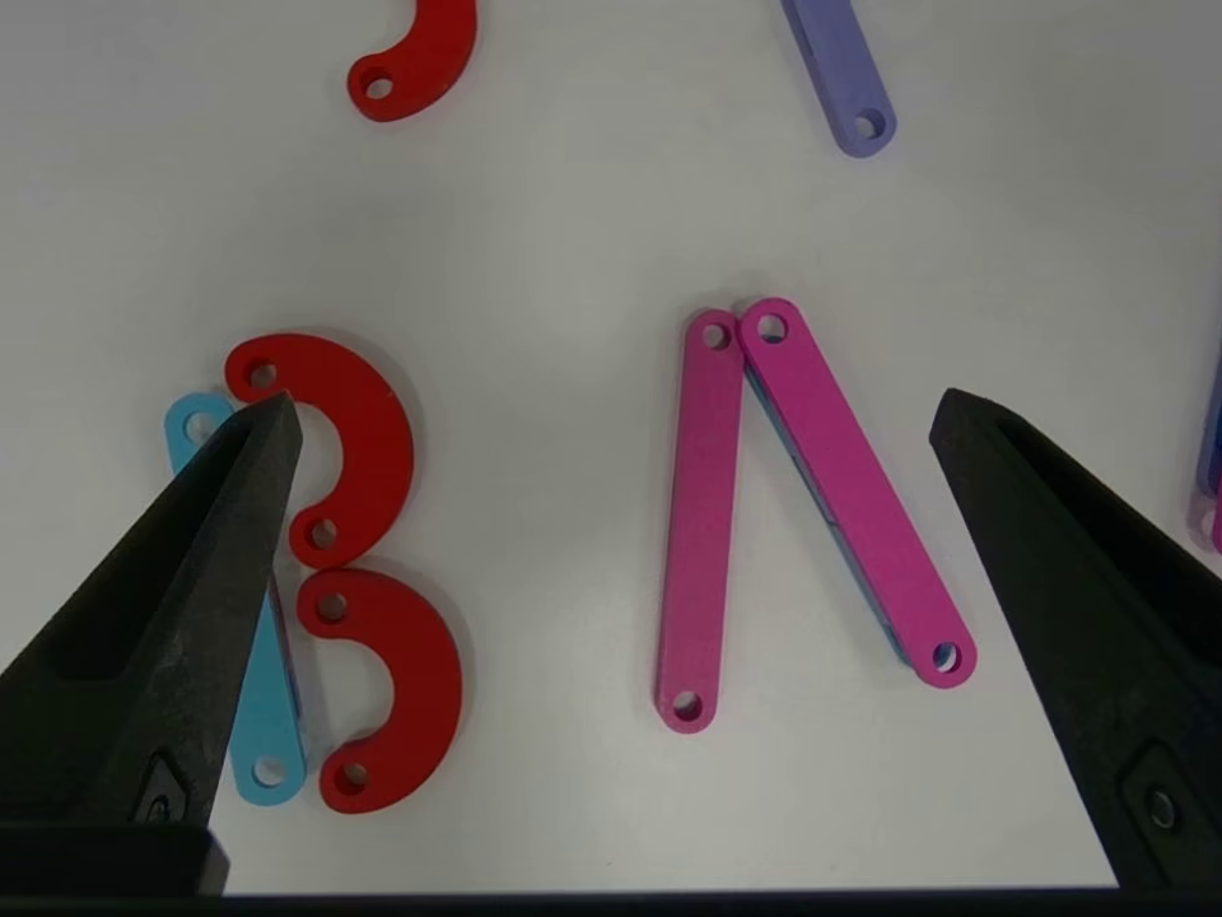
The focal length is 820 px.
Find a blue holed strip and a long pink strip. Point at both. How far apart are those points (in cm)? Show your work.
Blue holed strip: pixel (267, 746), depth ≈ 23.4 cm
Long pink strip: pixel (845, 473), depth ≈ 24.9 cm
Difference across the image ≈ 18.8 cm
Depth difference = 24.9 - 23.4 = 1.5 cm
Total distance = √(difference across the image² + depth difference²) = √(18.8² + 1.5²) = 18.9 cm
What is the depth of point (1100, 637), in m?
0.083
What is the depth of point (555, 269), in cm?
25.6
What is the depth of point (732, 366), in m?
0.251
